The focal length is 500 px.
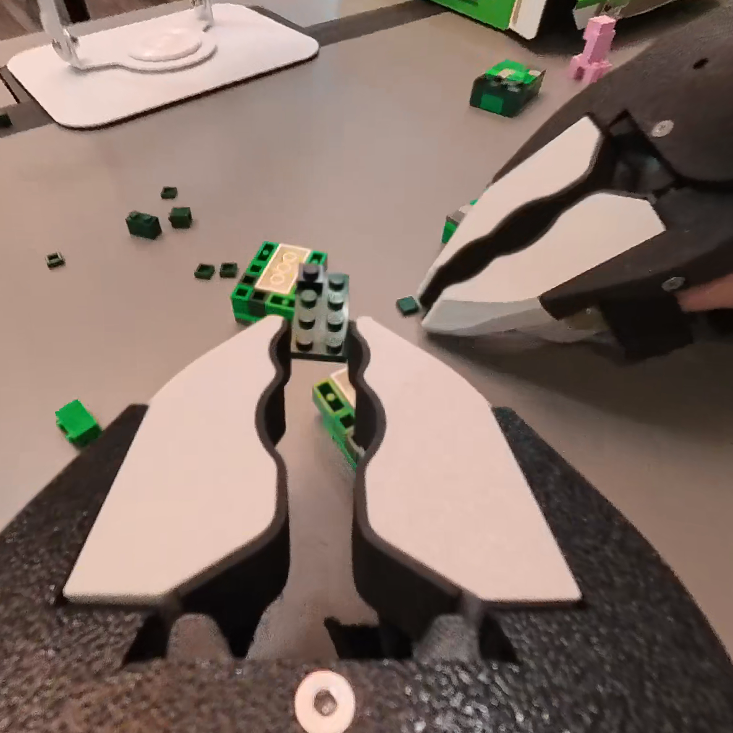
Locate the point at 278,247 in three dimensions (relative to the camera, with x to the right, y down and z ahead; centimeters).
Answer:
(-4.4, -5.6, 23.2)

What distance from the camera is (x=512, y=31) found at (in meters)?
0.452

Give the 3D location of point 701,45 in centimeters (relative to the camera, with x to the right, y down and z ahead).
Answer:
(10.4, -10.2, 16.7)

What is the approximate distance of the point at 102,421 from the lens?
186mm

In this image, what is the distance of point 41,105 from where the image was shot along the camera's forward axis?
0.337m

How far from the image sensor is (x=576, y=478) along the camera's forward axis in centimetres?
8.4

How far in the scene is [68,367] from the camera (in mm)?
201

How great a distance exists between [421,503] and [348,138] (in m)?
0.307

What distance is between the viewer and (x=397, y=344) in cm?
11.5

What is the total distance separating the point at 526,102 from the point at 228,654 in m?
0.400

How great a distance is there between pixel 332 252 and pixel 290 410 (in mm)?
98

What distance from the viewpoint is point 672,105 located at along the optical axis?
0.546ft

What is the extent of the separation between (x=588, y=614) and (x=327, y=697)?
3.4 centimetres

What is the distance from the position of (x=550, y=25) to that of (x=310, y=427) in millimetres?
449

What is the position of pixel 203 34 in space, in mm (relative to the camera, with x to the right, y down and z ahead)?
(-144, -287, 412)

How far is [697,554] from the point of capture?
0.171 m

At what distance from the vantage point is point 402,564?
6.9 centimetres
